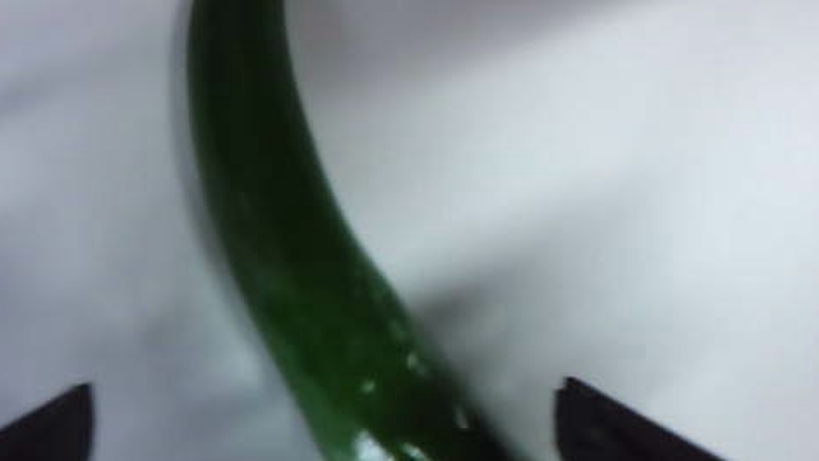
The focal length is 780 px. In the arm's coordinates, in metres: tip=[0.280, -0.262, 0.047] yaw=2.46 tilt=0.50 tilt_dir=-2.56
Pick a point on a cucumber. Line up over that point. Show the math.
Cucumber: at (350, 352)
Going straight down, the gripper lands at: (326, 408)
Gap right in the image ≈ 0.003 m
Gap up in the image ≈ 0.009 m
Image right, in the arm's axes = (cos(yaw), sin(yaw)) = (cos(2.46), sin(2.46)) = (-0.777, 0.630)
Image up, in the arm's axes = (-sin(yaw), cos(yaw)) = (-0.630, -0.777)
Move = gap right × image right + gap up × image up = 0.003 × (-0.777, 0.630) + 0.009 × (-0.630, -0.777) = (-0.008, -0.005) m
Target = tip + move = (0.280, -0.262) + (-0.008, -0.005) = (0.272, -0.267) m
Length of the move = √((-0.008)² + (-0.005)²) = 0.009 m
Lined up to begin with (within 0.02 m)? 0.009 < 0.02, so yes
